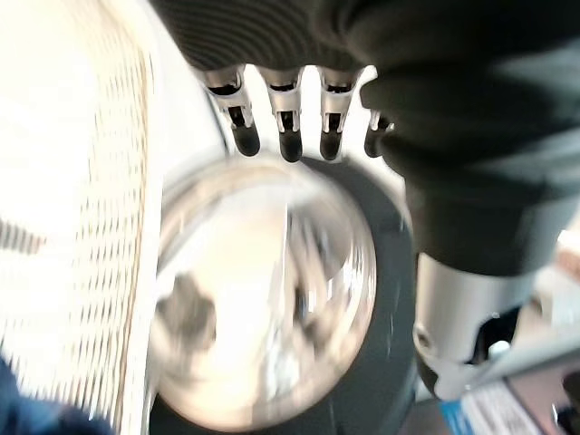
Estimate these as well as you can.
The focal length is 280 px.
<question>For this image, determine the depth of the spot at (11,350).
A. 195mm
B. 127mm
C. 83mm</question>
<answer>A</answer>
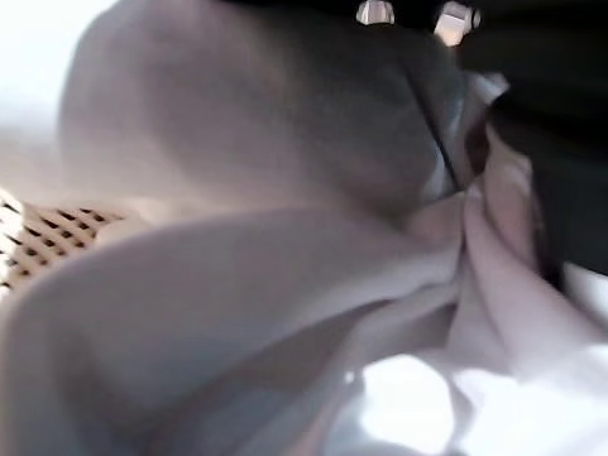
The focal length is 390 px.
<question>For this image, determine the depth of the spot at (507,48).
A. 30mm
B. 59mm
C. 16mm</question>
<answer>B</answer>
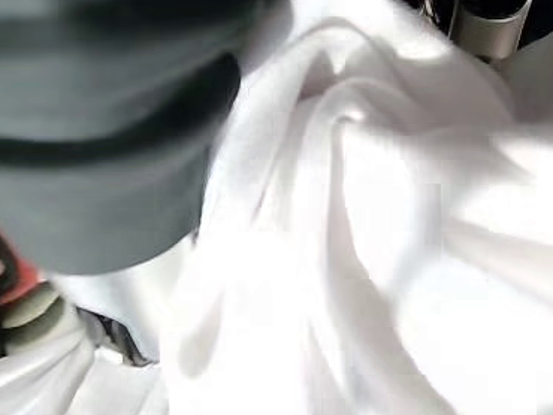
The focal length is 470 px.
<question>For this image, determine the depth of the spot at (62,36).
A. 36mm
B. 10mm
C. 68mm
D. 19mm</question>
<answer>C</answer>
